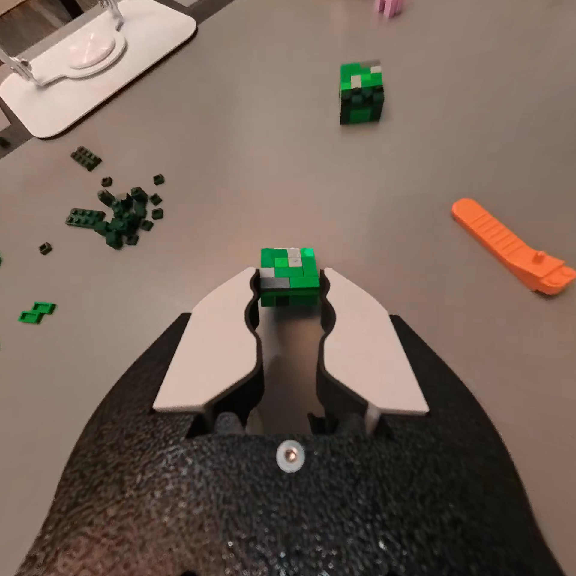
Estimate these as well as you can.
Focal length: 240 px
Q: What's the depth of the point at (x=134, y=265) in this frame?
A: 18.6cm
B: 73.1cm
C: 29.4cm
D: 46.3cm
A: A
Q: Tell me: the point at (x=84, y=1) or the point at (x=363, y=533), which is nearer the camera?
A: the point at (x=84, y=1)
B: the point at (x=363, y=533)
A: B
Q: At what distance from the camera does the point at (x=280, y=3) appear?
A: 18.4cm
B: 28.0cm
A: B
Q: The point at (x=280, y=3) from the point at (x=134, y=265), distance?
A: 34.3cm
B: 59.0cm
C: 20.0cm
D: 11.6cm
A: A
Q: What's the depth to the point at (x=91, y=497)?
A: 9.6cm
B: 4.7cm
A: B
